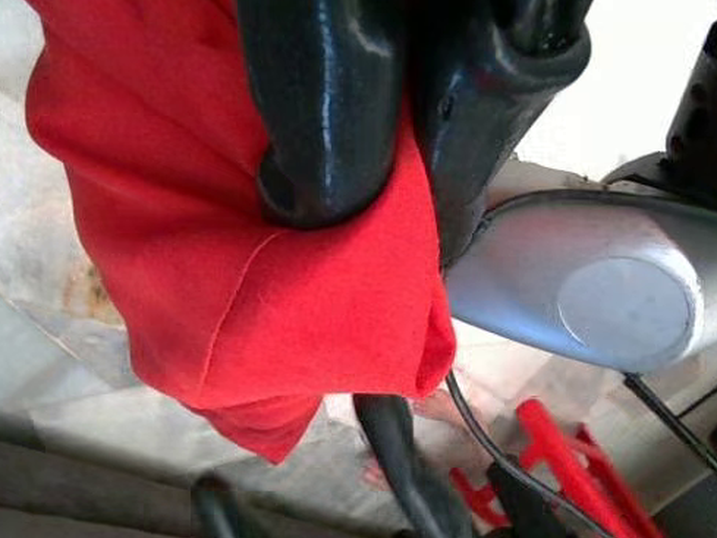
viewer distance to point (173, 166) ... 103 mm
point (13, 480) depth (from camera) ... 842 mm
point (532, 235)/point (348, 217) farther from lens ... Point (532, 235)
